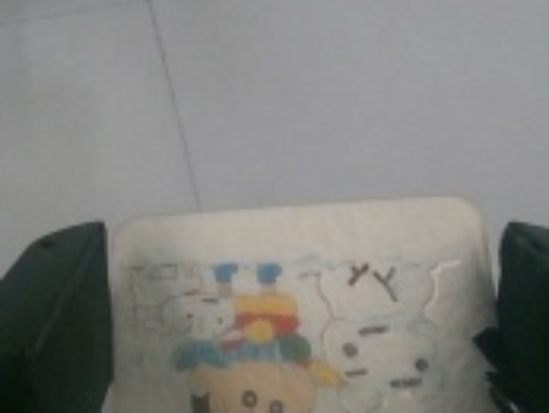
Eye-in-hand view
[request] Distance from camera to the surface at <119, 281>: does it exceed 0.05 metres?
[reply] Yep.
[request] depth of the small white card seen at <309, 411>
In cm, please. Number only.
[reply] 8.5
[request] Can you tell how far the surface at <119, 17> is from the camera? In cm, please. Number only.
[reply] 21.1
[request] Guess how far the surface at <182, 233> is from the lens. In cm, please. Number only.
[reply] 9.2
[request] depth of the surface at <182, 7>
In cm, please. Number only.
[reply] 21.4
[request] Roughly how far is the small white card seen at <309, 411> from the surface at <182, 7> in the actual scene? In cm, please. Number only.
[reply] 15.9
